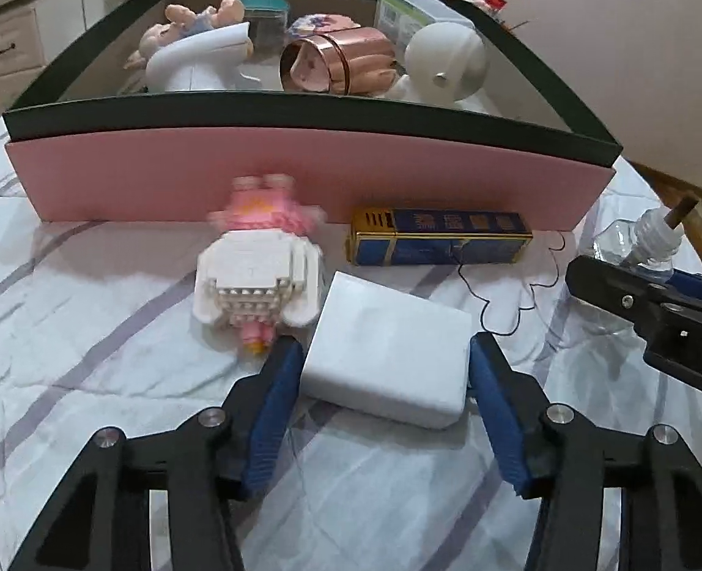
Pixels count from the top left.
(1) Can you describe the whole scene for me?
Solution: A black gripper with blue pads is closed around a white block above a white cloth with purplish-grey stripes. Behind it are a pink and white brick-built figure, a small blue and yellow box and a small clear bottle. At the back, an open pink box with a dark green rim holds assorted items, including a shiny copper-coloured cylinder.
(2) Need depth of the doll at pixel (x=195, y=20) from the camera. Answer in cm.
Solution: Its depth is about 16.1 cm.
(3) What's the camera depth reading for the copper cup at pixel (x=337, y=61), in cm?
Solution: The depth is 16.0 cm.
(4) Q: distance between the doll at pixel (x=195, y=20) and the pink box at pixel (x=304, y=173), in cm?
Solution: My estimate is 13.7 cm.
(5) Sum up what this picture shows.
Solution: A robotic gripper holds a white block over a striped cloth, with small objects and an open pink box behind it.
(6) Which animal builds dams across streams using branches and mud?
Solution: The beaver builds dams from branches and mud.
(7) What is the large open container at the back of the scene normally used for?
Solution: It is normally used for holding and storing smaller items.
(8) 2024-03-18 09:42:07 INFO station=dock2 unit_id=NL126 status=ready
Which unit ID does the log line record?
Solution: The unit ID is NL126.
